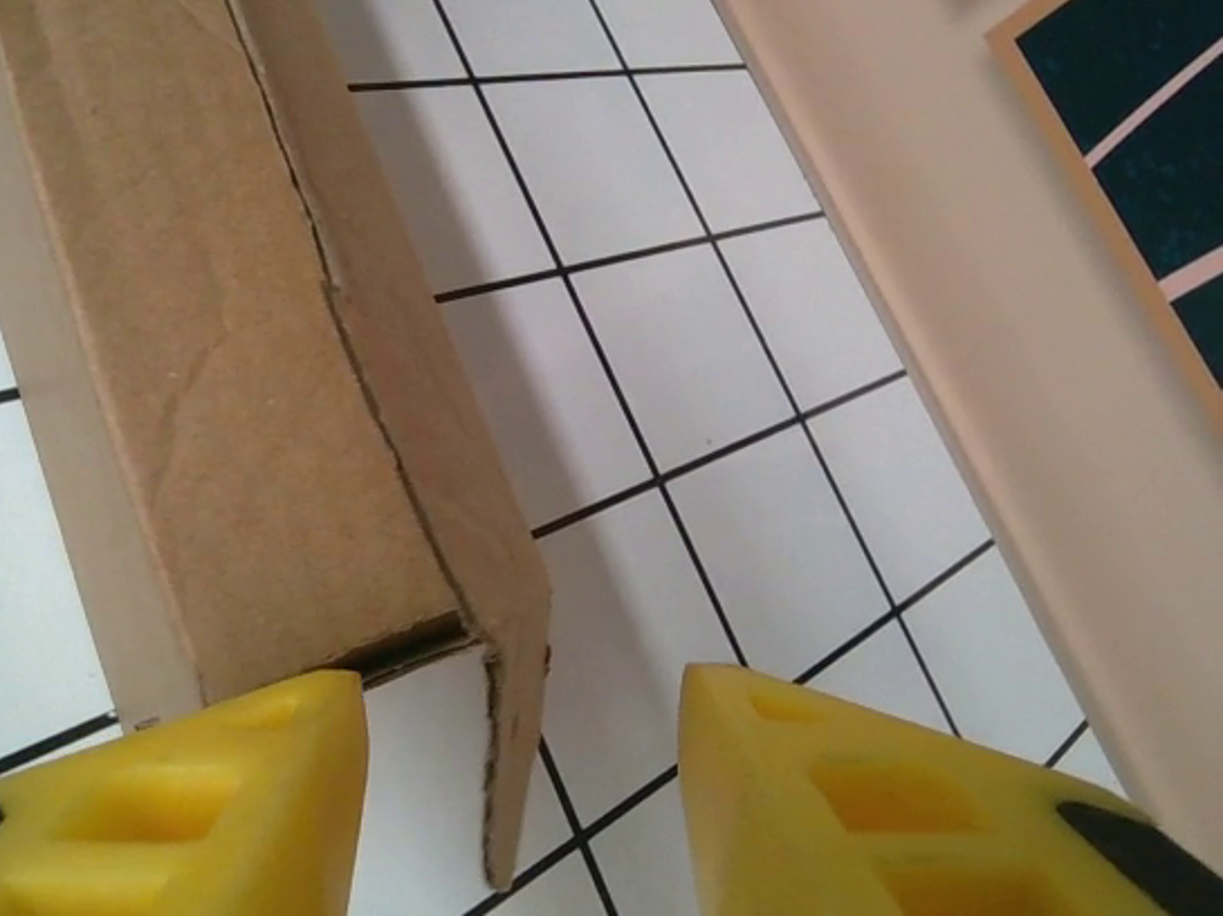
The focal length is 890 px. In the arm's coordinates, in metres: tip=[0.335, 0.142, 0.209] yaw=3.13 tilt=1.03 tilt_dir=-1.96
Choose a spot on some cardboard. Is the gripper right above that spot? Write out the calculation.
Cardboard: at (362, 562)
Going straight down, the gripper lands at: (161, 786)
Offset right in the picture ≈ -0.001 m
Offset up in the picture ≈ 0.027 m
Picture right, in the arm's axes = (cos(yaw), sin(yaw)) = (cos(3.13), sin(3.13)) = (-1.000, 0.012)
Picture up, in the arm's axes = (-sin(yaw), cos(yaw)) = (-0.012, -1.000)
Move = offset right × picture right + offset up × picture up = -0.001 × (-1.000, 0.012) + 0.027 × (-0.012, -1.000) = (0.001, -0.027) m
New position = tip + move = (0.335, 0.142) + (0.001, -0.027) = (0.336, 0.115) m
Distance to move = √(0.001² + (-0.027)²) = 0.027 m
Lined up (within 0.02 m)? 0.027 ≥ 0.02, so no
